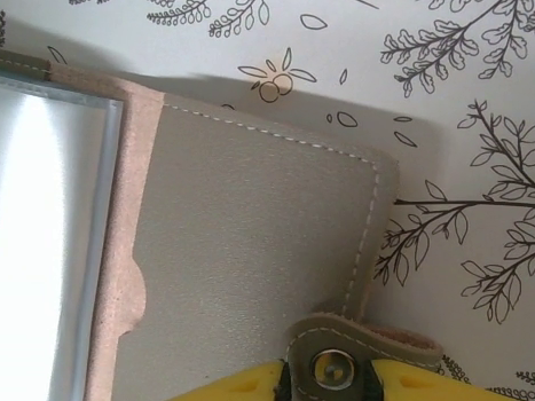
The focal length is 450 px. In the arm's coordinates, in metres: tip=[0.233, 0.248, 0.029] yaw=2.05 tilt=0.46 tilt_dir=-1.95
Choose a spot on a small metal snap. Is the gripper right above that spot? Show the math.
Small metal snap: at (333, 366)
Where the gripper would land: (328, 380)
Gap right in the picture ~ 0.001 m
Gap up in the picture ~ 0.003 m
Picture right, in the arm's axes = (cos(yaw), sin(yaw)) = (cos(2.05), sin(2.05)) = (-0.461, 0.887)
Picture up, in the arm's axes = (-sin(yaw), cos(yaw)) = (-0.887, -0.461)
Move = gap right * picture right + gap up * picture up = 0.001 * (-0.461, 0.887) + 0.003 * (-0.887, -0.461) = (-0.003, 0.000) m
Target = tip + move = (0.233, 0.248) + (-0.003, 0.000) = (0.230, 0.248) m
Distance to move = sqrt((-0.003)**2 + 0.000**2) = 0.003 m
Lined up (within 0.02 m)? 0.003 < 0.02, so yes
